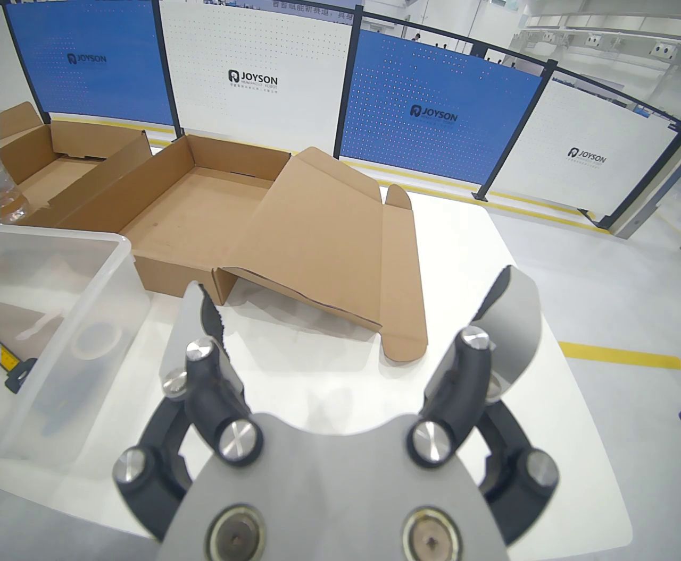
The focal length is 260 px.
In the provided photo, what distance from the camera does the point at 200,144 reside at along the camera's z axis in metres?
0.489

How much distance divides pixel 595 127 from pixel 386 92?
1724 mm

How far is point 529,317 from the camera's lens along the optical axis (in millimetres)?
83

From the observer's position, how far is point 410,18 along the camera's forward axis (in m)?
2.128

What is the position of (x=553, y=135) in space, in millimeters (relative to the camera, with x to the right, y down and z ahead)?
(1753, -1109, 1989)

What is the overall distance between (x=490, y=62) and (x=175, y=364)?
253.2 cm

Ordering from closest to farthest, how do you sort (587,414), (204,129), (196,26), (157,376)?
(157,376) → (587,414) → (196,26) → (204,129)

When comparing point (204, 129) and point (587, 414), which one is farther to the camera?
point (204, 129)

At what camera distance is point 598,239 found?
2193mm

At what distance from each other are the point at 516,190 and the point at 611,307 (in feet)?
4.242

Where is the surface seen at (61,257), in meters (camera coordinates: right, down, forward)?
(-0.299, -0.013, 0.253)

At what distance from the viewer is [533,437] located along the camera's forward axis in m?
0.265

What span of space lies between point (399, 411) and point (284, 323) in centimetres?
16.2

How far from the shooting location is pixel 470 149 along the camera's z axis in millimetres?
2189

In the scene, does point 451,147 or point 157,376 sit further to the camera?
point 451,147

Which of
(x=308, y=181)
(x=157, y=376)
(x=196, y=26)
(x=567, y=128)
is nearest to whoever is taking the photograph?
(x=157, y=376)

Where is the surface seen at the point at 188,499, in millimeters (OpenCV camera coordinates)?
(-31, 48, 49)

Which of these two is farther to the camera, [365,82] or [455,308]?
[365,82]

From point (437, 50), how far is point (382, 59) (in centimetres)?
39.0

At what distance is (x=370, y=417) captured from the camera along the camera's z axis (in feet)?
0.842

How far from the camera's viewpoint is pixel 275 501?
0.049 metres

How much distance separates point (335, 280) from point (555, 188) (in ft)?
9.618

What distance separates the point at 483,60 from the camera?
5.705 ft
